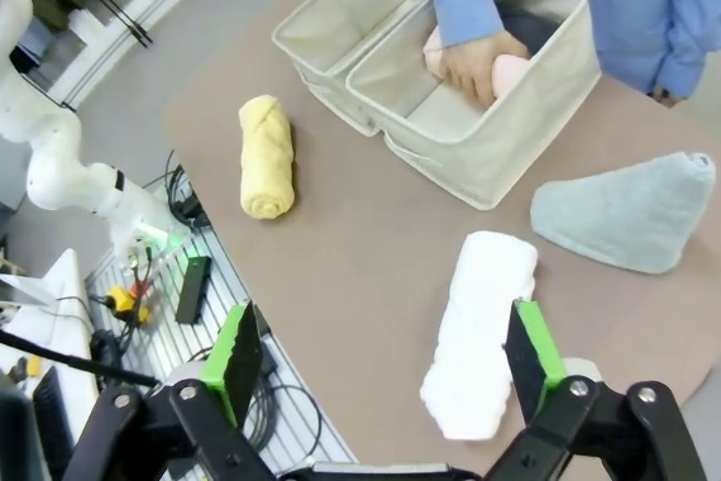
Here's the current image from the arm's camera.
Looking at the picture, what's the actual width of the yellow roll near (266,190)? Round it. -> 3 inches
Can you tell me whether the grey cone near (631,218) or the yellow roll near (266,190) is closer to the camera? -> the grey cone
